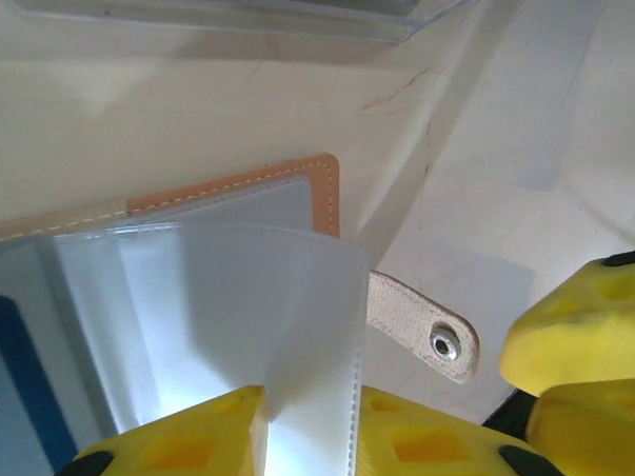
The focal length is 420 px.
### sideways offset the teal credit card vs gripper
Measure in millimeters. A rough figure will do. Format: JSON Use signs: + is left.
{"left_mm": 54}

